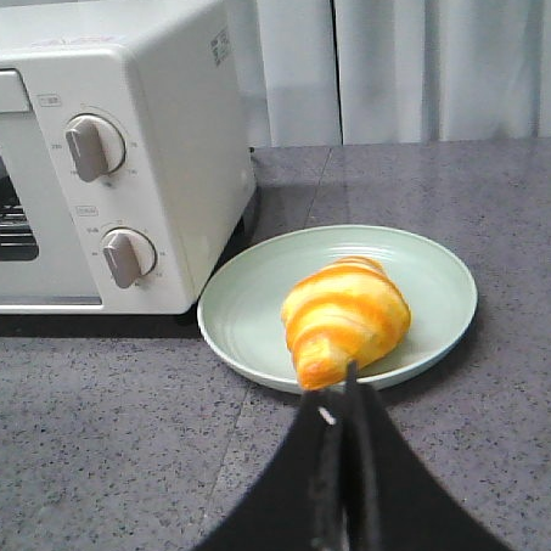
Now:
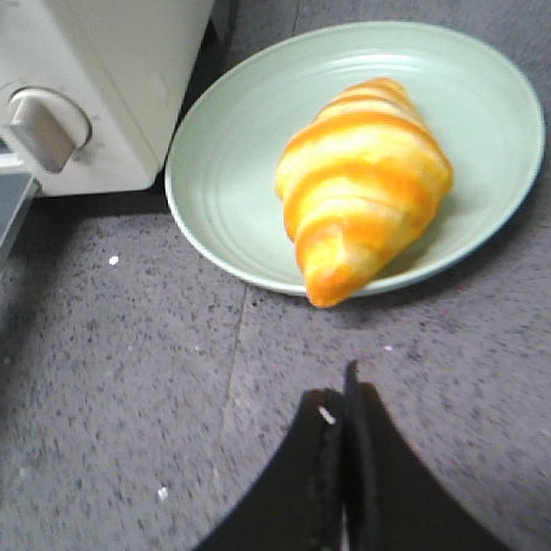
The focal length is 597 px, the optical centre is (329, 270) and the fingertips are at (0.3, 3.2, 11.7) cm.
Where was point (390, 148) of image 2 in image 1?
[367, 288]
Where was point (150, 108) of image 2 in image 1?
[197, 257]
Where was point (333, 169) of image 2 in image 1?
[326, 299]
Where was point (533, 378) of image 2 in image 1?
[460, 464]
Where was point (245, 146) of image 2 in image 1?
[258, 297]
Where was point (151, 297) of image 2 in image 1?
[169, 393]
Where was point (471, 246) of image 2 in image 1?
[421, 365]
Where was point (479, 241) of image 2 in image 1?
[427, 363]
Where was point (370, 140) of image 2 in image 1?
[353, 282]
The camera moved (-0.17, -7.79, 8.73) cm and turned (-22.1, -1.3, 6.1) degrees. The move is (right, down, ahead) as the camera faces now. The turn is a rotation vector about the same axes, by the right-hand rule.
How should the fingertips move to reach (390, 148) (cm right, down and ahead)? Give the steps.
In image 1: (367, 288)
Lens distortion: small
With the camera's turn undone = (367, 288) rotated by (22.1, 1.3, -6.1) degrees = (373, 43)
Parallax in y = 43 - 148 = -105 px
Pixels from centre = 43 - 270 = -227 px
Depth = (focal length * move down - pixels from centre * move ahead) / parallax = (597 * (-7.79) - (-227) * 8.73) / (-105) = (-4650.63 - (-1981.71)) / (-105) = -2668.92 / (-105) = 25.4 cm
Right of the camera = (x - centre x) * depth / focal length = (390 - 329) * 25.4 / 597 = 2.6 cm
Down from the camera = (y - centre y) * depth / focal length = (148 - 270) * 25.4 / 597 = -5.2 cm
From the fingertips = (right, down, depth) - fingertips = (2.6, -5.2, 25.4) - (0.3, 3.2, 11.7) = (2.3, -8.4, 13.7) cm
Between the fingers? no
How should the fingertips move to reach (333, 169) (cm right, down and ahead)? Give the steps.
In image 1: (326, 299)
Lens distortion: small
With the camera's turn undone = (326, 299) rotated by (22.1, 1.3, -6.1) degrees = (330, 61)
Parallax in y = 61 - 169 = -108 px
Pixels from centre = 61 - 270 = -209 px
Depth = (focal length * move down - pixels from centre * move ahead) / parallax = (597 * (-7.79) - (-209) * 8.73) / (-108) = (-4650.63 - (-1824.57)) / (-108) = -2826.06 / (-108) = 26.2 cm
Right of the camera = (x - centre x) * depth / focal length = (333 - 329) * 26.2 / 597 = 0.2 cm
Down from the camera = (y - centre y) * depth / focal length = (169 - 270) * 26.2 / 597 = -4.4 cm
From the fingertips = (right, down, depth) - fingertips = (0.2, -4.4, 26.2) - (0.3, 3.2, 11.7) = (-0.1, -7.6, 14.5) cm
Between the fingers? no
